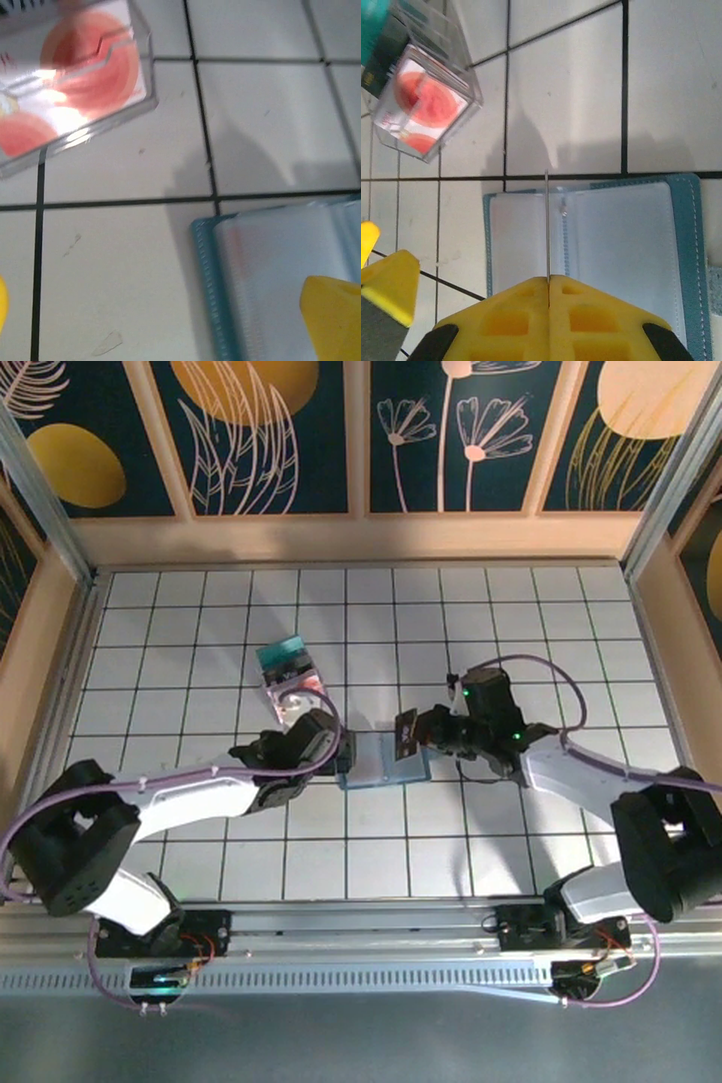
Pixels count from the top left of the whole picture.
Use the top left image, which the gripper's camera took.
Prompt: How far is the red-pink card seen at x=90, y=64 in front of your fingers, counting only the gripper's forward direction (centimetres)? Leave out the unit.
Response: 9.4

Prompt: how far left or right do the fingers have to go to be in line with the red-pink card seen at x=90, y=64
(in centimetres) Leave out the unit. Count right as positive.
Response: -3.2

